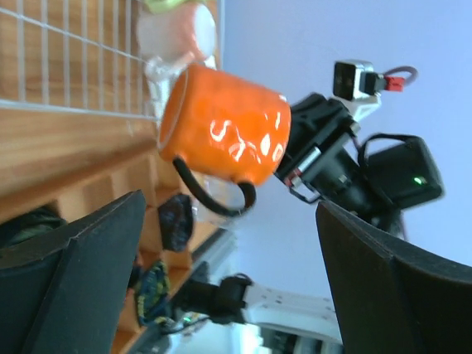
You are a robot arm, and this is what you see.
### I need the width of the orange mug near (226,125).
10.0 centimetres

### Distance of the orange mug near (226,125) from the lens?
23.7 centimetres

